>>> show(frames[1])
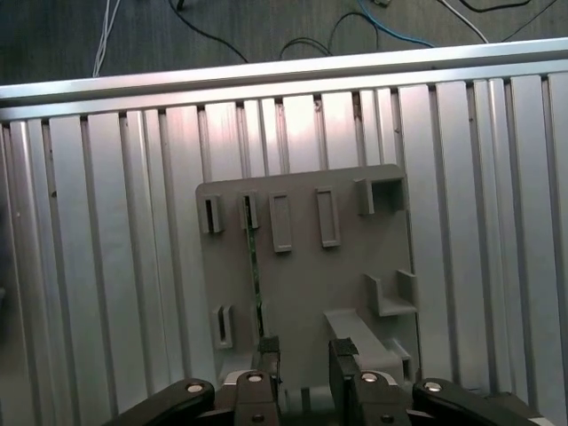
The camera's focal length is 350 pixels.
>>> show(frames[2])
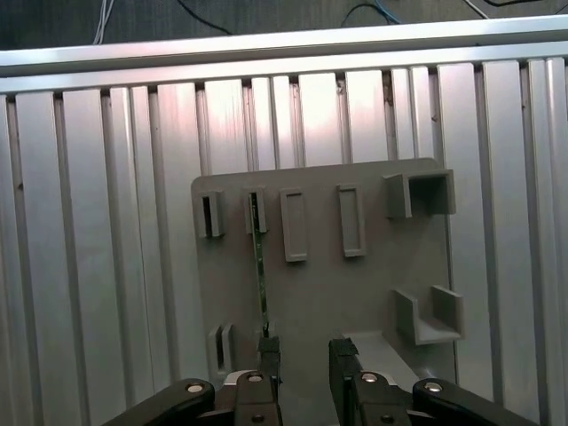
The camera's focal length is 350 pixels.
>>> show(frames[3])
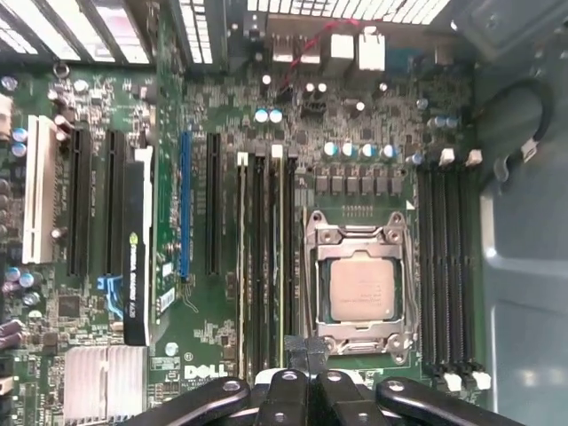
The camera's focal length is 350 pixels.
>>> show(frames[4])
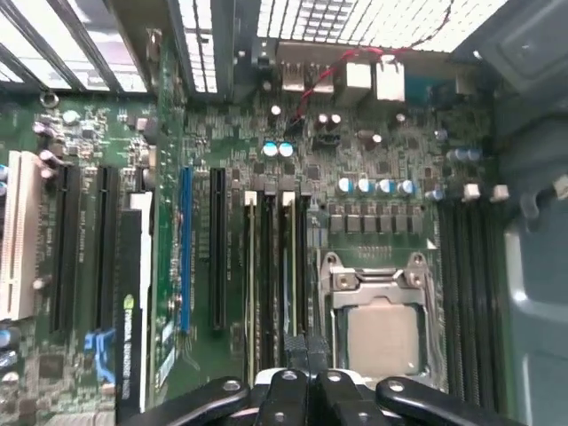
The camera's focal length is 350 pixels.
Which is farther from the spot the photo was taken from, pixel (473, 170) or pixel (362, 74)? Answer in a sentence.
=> That would be pixel (473, 170).
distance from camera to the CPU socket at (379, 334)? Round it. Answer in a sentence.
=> The camera is 21 centimetres from the CPU socket at (379, 334).
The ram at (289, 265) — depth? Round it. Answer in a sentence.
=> Its depth is about 21 centimetres.
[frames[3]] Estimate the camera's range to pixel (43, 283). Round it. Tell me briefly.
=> About 21 centimetres.
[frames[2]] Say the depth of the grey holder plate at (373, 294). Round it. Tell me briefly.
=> Looks like 29 centimetres.
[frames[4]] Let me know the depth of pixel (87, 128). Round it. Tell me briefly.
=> About 20 centimetres from the camera.
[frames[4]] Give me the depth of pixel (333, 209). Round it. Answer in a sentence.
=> I'd estimate 22 centimetres.
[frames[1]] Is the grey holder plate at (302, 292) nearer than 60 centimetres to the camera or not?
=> Yes
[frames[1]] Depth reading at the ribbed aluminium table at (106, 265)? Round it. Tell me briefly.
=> Maybe 36 centimetres.
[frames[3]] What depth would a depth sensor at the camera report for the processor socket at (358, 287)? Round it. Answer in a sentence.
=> The depth is 23 centimetres.
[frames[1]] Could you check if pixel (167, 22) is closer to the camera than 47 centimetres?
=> No
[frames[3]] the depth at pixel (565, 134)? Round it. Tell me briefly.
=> Somewhere near 19 centimetres.
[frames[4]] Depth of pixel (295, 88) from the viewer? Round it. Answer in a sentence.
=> I'd say 21 centimetres.
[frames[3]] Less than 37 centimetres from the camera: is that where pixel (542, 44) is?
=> Yes
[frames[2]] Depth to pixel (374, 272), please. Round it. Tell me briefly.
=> Somewhere near 29 centimetres.
